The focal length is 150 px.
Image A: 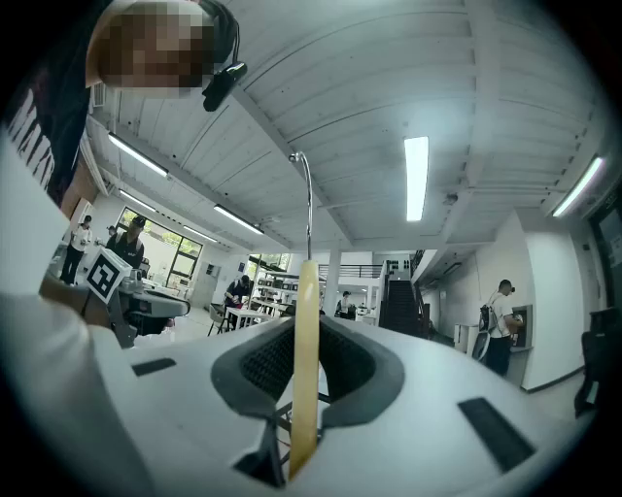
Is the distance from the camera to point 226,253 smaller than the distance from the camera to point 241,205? no
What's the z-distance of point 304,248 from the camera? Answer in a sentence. It's about 4.21 m away.
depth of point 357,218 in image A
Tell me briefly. Approximately 2.66 m.
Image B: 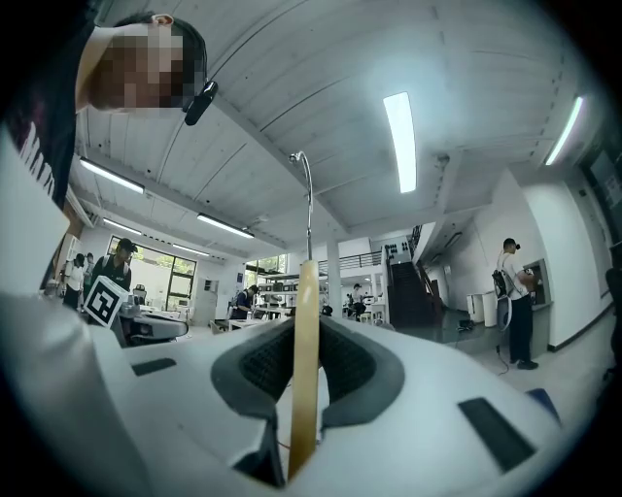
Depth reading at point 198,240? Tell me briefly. Roughly 3.77 m.
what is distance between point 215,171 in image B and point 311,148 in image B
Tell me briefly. roughly 1.37 m
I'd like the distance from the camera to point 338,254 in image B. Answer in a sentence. It's about 3.39 m away.
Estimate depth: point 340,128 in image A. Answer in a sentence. It's about 1.21 m away.
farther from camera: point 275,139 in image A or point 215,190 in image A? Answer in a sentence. It would be point 215,190 in image A.
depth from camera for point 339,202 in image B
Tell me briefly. Depth: 2.50 m.
